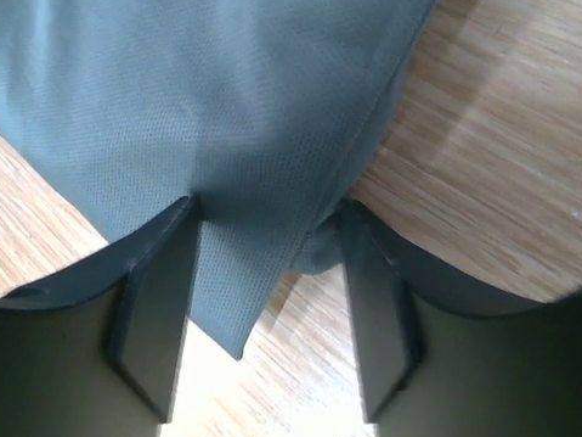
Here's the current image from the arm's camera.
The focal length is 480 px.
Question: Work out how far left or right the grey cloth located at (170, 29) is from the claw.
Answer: left 3.4 centimeters

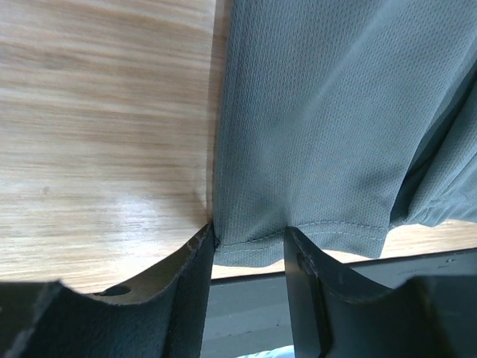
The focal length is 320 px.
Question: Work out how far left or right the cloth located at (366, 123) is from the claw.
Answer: right 4.9 centimeters

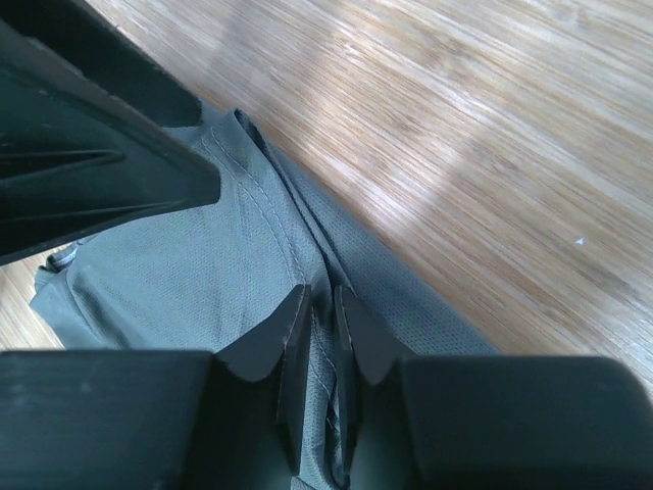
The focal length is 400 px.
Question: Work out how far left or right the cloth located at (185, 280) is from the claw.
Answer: left 6.3 centimeters

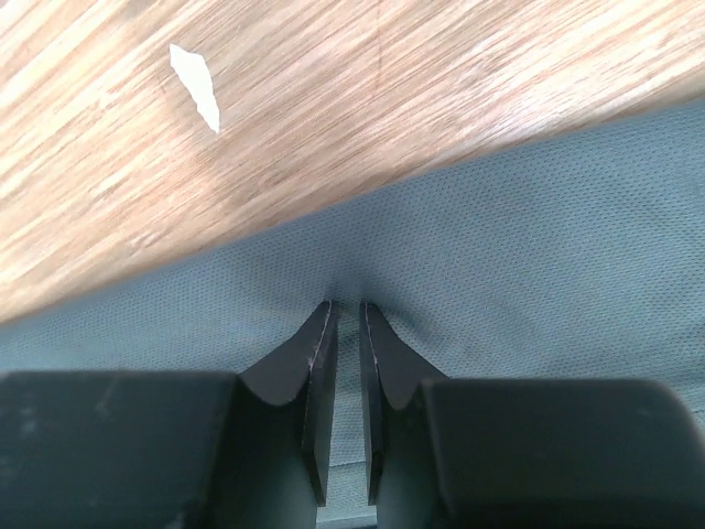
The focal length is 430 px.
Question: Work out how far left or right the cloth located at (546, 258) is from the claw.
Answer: right 6.5 centimeters

